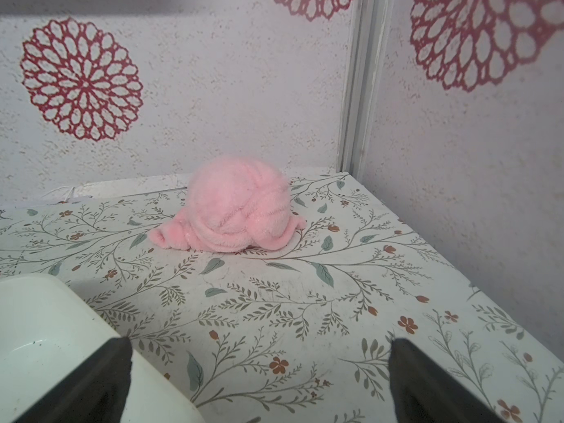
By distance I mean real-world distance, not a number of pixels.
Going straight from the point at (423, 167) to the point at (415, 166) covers 14 millimetres.
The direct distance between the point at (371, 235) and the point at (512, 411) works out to 202 millimetres.
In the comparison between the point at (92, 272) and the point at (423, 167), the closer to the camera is the point at (92, 272).
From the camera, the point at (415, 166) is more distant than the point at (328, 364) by 190 millimetres.
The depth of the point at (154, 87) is 432 millimetres.
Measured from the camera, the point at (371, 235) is 385 millimetres away.
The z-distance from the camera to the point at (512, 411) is 217 millimetres.
